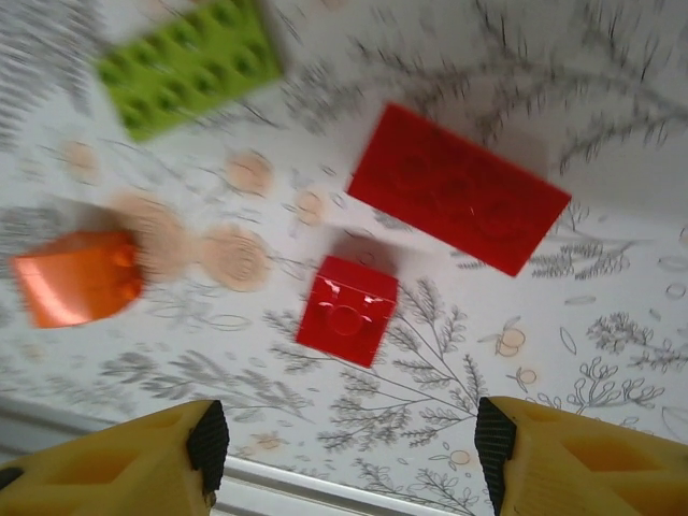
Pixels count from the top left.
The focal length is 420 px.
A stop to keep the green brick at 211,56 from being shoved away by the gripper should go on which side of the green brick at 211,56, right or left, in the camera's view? Left
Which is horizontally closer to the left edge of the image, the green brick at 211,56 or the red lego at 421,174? The green brick
